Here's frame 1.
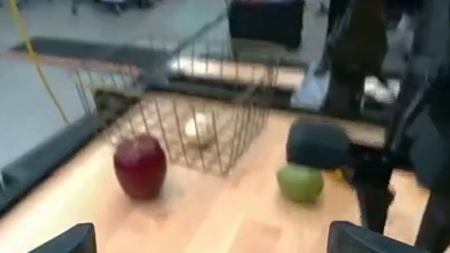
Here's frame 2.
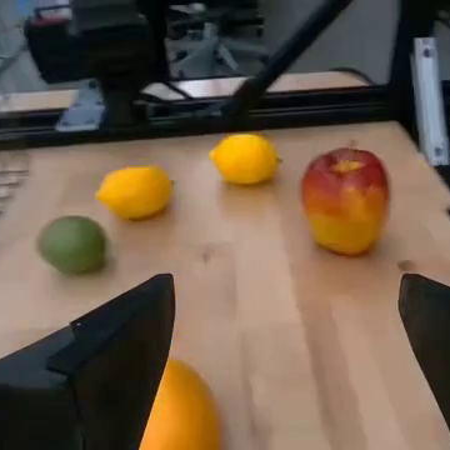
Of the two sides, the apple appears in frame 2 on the right.
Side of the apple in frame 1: left.
